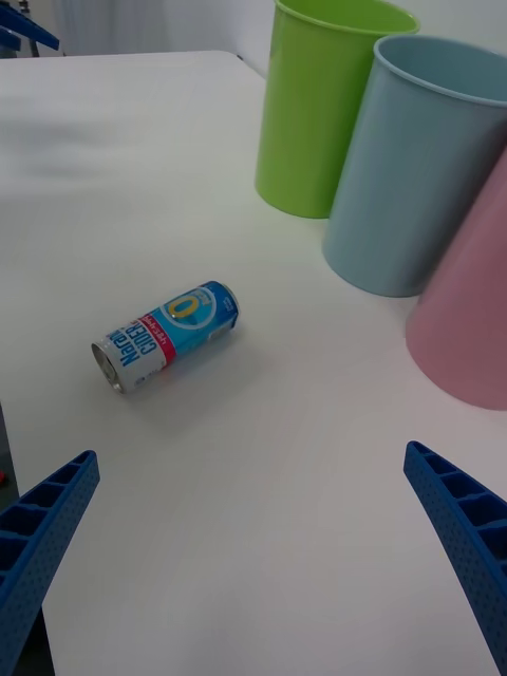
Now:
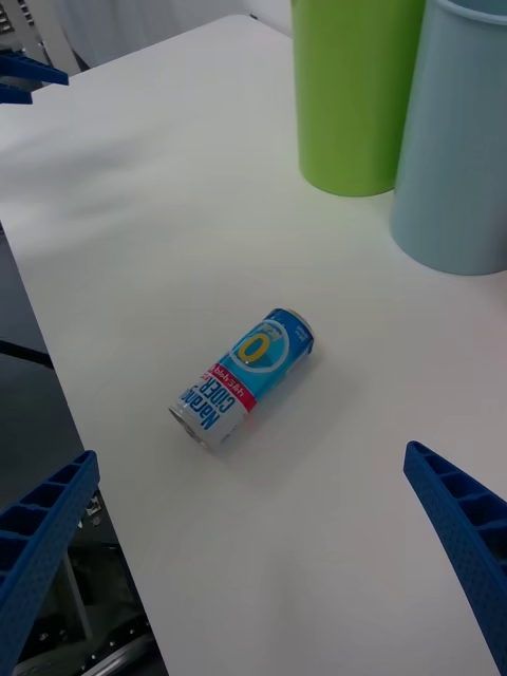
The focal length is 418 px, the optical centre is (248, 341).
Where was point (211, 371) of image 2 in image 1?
[140, 318]
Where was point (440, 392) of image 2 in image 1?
[339, 380]
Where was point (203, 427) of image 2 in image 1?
[122, 363]
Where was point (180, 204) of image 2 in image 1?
[140, 187]
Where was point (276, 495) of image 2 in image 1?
[177, 442]
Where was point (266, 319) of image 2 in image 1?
[200, 287]
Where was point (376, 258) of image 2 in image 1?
[305, 267]
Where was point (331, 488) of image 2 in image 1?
[229, 442]
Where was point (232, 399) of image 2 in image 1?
[154, 345]
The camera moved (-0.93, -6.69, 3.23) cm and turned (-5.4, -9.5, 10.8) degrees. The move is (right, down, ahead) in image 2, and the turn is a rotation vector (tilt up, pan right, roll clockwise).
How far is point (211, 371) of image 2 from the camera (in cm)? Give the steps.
Match in image 1: (140, 318)
Lens distortion: small
Corrected for the turn = (140, 318) rotated by (5.4, 9.5, -10.8) degrees = (205, 293)
Shift in y = 293 − 371 = -78 px
Pixels from centre = 293 − 341 = -48 px
Depth = (focal length × move down − pixels from centre × move ahead) ÷ shift = (418 × (-6.69) − (-48) × 3.23) ÷ (-78) = (-2796.42 − (-155.04)) ÷ (-78) = -2641.38 ÷ (-78) = 33.9 cm
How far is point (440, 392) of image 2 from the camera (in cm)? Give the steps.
Match in image 1: (339, 380)
Lens distortion: small
Corrected for the turn = (339, 380) rotated by (5.4, 9.5, -10.8) degrees = (417, 316)
Shift in y = 316 − 392 = -76 px
Pixels from centre = 316 − 341 = -25 px
Depth = (focal length × move down − pixels from centre × move ahead) ÷ shift = (418 × (-6.69) − (-25) × 3.23) ÷ (-76) = (-2796.42 − (-80.75)) ÷ (-76) = -2715.67 ÷ (-76) = 35.7 cm
